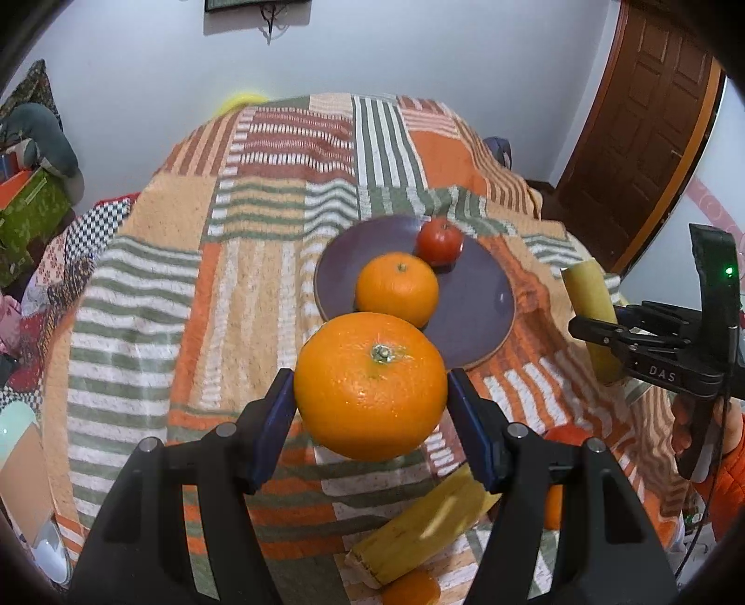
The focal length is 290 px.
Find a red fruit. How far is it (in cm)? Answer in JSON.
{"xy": [439, 242], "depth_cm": 26.8}
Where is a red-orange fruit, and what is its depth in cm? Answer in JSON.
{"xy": [566, 435], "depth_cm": 15.4}
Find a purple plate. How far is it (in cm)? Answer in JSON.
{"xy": [470, 303], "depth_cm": 26.4}
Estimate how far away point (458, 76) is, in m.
1.044
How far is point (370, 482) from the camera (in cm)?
16.0
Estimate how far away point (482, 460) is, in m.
0.067
